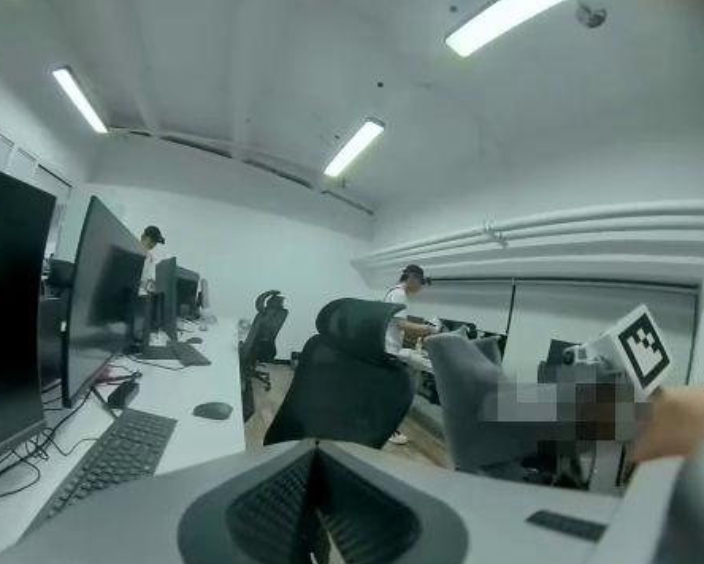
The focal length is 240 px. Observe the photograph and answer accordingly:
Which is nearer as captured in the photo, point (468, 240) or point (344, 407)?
point (344, 407)

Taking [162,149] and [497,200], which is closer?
[497,200]

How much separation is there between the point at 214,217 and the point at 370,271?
3.02m

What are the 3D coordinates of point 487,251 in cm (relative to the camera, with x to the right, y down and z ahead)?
(154.2, -38.3, 265.0)

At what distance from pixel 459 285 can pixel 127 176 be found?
524.7 centimetres

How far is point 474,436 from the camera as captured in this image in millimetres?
168

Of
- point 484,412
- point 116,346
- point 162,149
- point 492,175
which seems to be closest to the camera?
point 484,412

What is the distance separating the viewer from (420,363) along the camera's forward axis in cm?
214.7

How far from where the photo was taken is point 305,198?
4403mm

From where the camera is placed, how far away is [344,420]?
0.52m

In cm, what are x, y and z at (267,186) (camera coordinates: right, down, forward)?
(-145.8, -176.2, 405.8)

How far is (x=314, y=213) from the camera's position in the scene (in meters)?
4.47

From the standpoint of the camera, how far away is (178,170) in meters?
3.27

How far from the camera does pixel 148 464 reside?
0.24m

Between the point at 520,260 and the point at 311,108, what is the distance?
116.71 inches

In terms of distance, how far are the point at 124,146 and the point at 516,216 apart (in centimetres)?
571.5

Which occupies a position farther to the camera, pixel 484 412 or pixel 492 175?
pixel 492 175

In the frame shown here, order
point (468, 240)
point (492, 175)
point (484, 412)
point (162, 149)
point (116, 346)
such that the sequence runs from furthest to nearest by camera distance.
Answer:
point (162, 149)
point (492, 175)
point (468, 240)
point (116, 346)
point (484, 412)

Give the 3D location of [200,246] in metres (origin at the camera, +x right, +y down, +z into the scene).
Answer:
(-2.370, -0.648, 3.368)

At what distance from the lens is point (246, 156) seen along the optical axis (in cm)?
374.2

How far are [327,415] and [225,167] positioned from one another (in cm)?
446.6

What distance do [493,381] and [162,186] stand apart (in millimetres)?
4609

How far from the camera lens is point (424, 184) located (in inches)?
152.00
